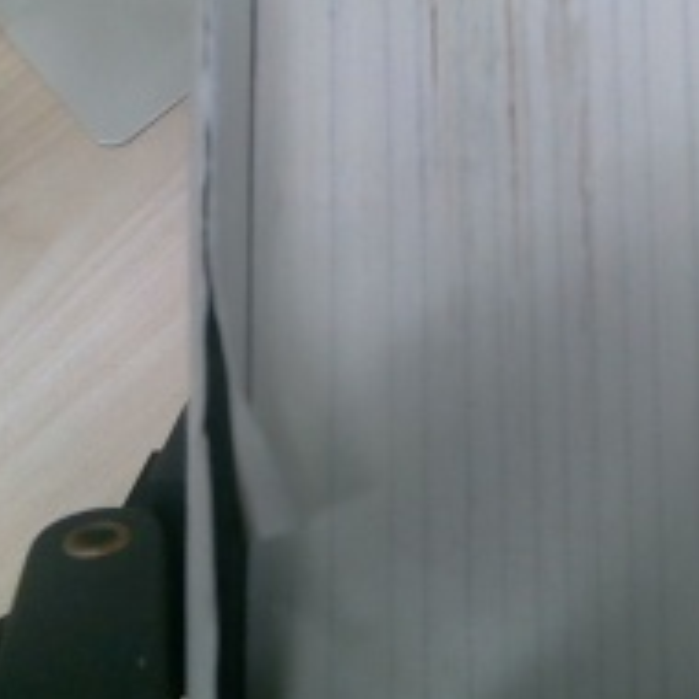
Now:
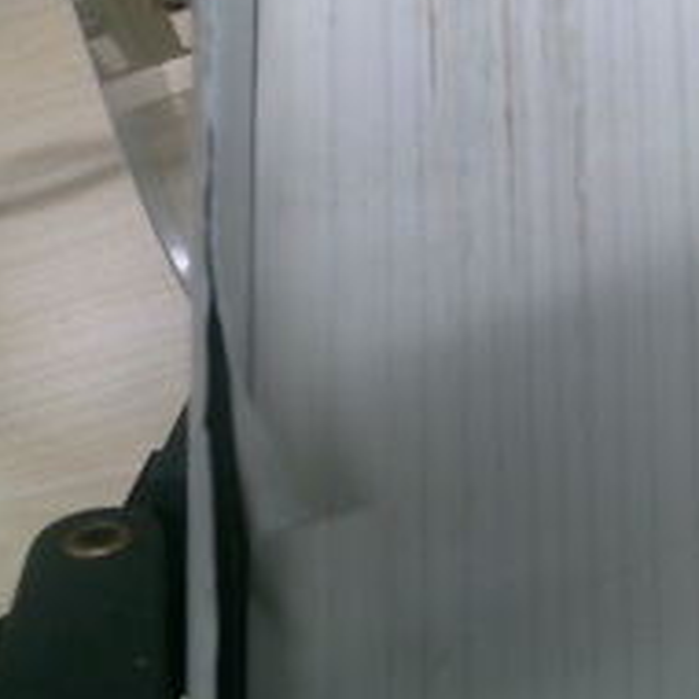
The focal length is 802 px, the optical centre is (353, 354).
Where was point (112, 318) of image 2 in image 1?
out of view
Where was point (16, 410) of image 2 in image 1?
out of view
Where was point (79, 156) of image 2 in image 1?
out of view
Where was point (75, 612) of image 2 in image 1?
on the gripper
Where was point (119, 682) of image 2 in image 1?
on the gripper
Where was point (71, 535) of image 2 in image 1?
on the gripper
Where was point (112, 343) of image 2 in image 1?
out of view
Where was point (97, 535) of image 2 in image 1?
on the gripper
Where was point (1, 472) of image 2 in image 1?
out of view
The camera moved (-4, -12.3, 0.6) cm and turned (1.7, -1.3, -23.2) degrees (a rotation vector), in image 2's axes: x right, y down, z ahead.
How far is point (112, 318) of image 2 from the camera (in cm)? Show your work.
Same point in image 1: out of view, so can't triangulate
Estimated depth ≈ 27.8 cm
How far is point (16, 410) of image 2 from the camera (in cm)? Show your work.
Same point in image 1: out of view, so can't triangulate
Estimated depth ≈ 27.4 cm
